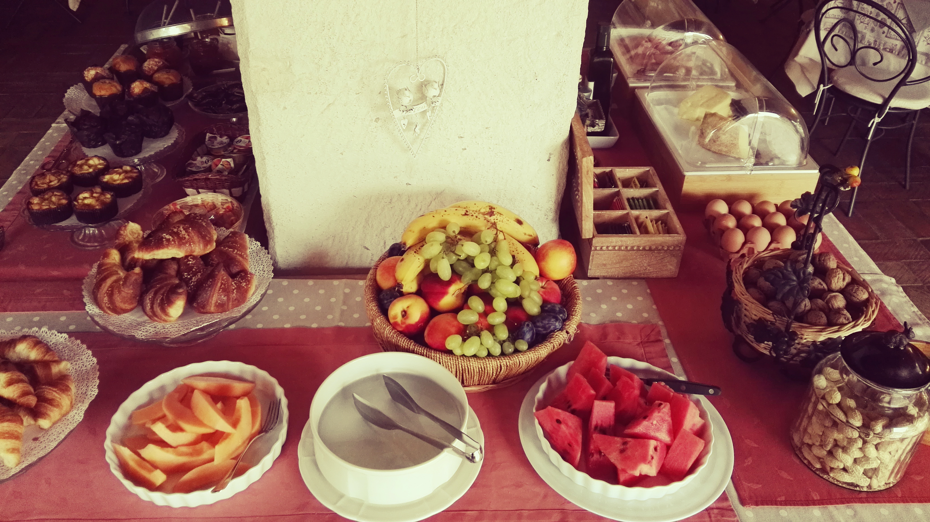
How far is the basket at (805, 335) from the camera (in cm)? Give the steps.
Endpoints: (721, 305), (879, 304)
Physical size ≈ 25.6 cm
Size in pixels = √((879 - 721)² + (305 - 304)²) = 158 px
Focal length ≈ 690 px
Depth = focal length · physical size / size in pixels = 690 · 25.6 / 158 = 111.8 cm
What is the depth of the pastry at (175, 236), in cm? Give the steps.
Endpoints: (138, 246), (216, 238)
Physical size ≈ 12.6 cm
Size in pixels = √((216 - 138)² + (246 - 238)²) = 78 px
Depth = focal length · physical size / size in pixels = 690 · 12.6 / 78 = 111.5 cm
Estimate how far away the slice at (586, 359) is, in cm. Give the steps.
Endpoints: (593, 343), (568, 383)
Physical size ≈ 6.8 cm
Size in pixels = √((593 - 568)² + (383 - 343)²) = 47 px
Depth = focal length · physical size / size in pixels = 690 · 6.8 / 47 = 99.8 cm
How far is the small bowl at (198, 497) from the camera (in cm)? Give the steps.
Endpoints: (105, 433), (287, 433)
Physical size ≈ 24.6 cm
Size in pixels = 287 - 105 = 182 px
Depth = focal length · physical size / size in pixels = 690 · 24.6 / 182 = 93.3 cm
